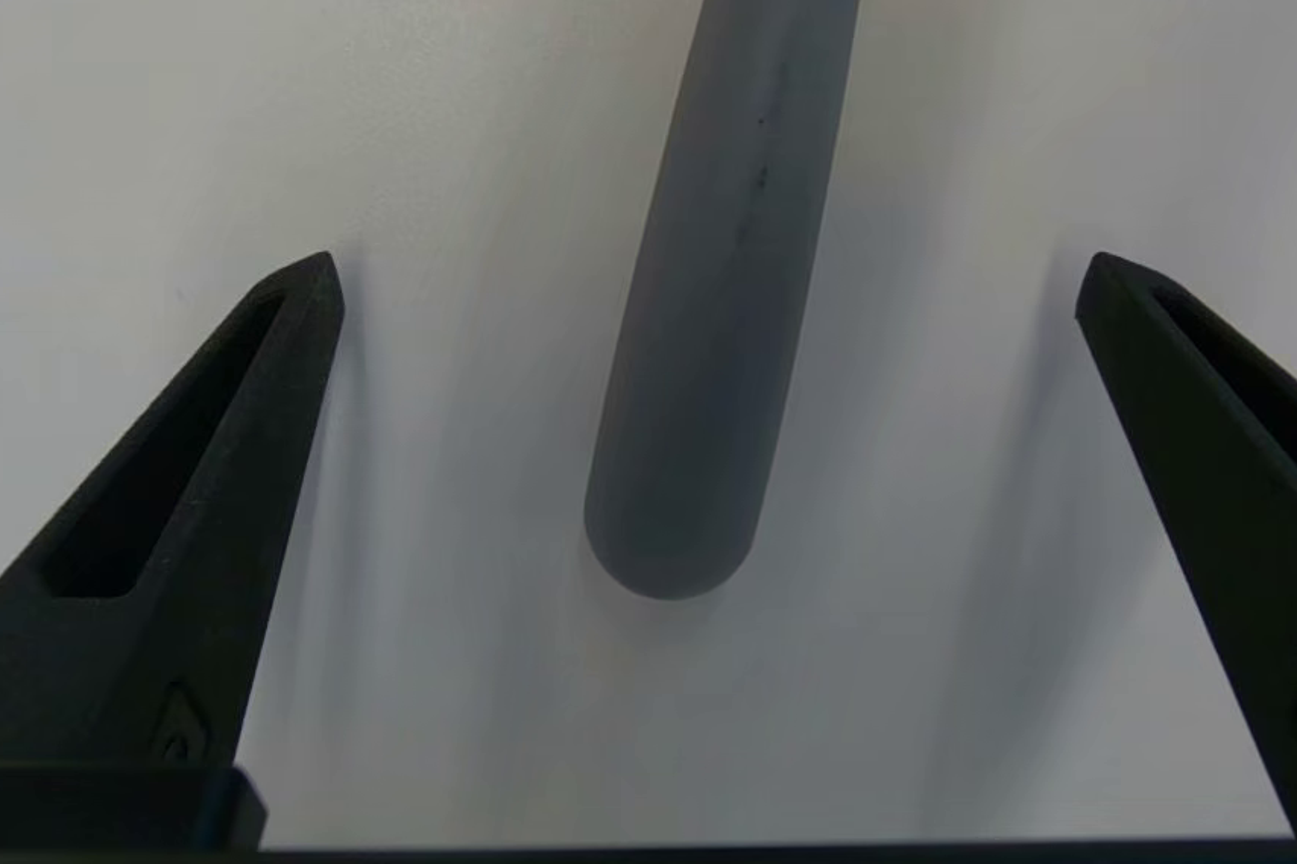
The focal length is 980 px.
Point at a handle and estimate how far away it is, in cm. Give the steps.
Location: (699, 380)
Opposite edges: (640, 251), (807, 286)
Apparent span = sqrt((807 - 640)**2 + (286 - 251)**2) = 171 px
Real span ~ 2.1 cm
Depth = focal length * real span / apparent span = 980 * 2.1 / 171 = 12.0 cm
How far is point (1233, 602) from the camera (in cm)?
9.1
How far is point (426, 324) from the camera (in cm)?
13.7
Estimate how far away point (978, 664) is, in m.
0.158
